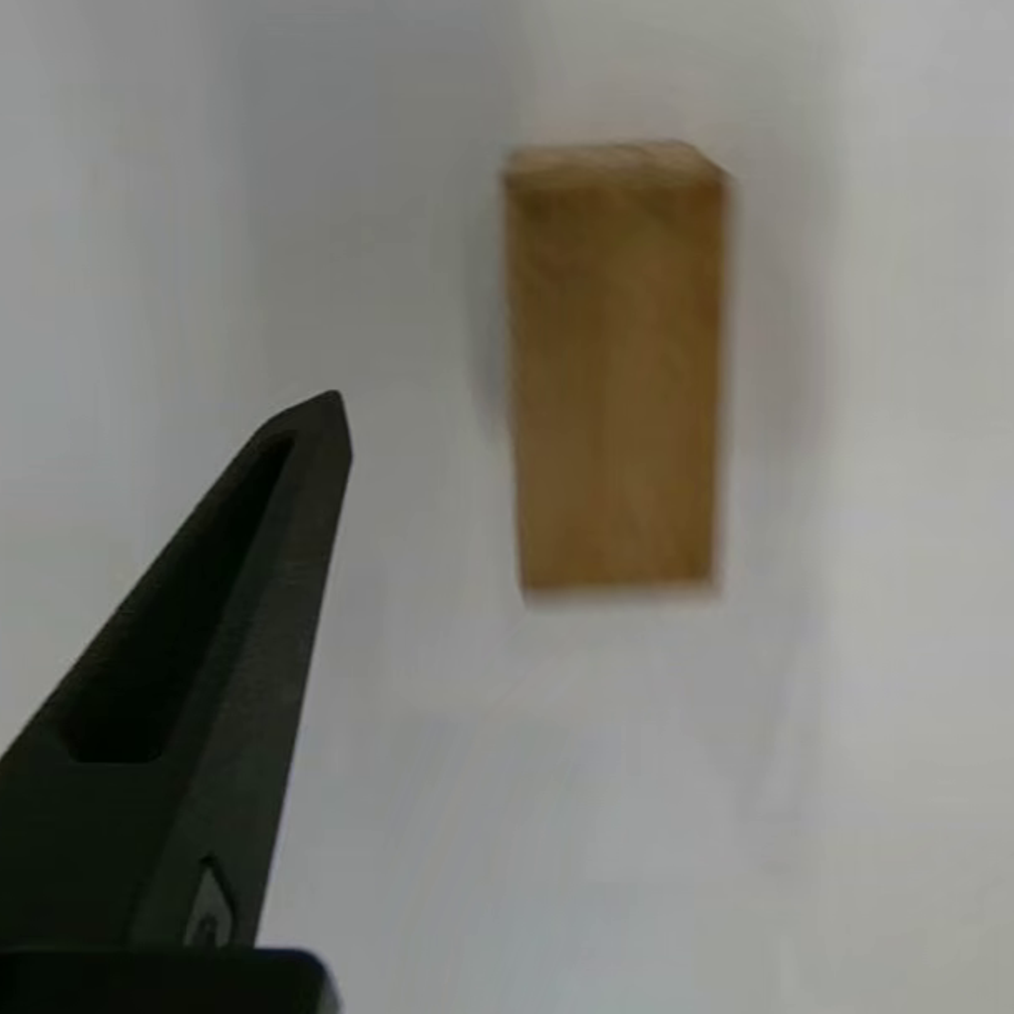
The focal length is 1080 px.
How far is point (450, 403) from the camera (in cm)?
19.6
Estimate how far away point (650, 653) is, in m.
0.217
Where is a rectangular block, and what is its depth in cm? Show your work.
Location: (613, 205)
Edges: (512, 368), (720, 362)
Span in pixels = √((720 − 512)² + (368 − 362)²) = 208 px
Real span ≈ 3.0 cm
Depth = focal length × real span ÷ span in pixels = 1080 × 3.0 ÷ 208 = 15.6 cm
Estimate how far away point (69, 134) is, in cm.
17.4
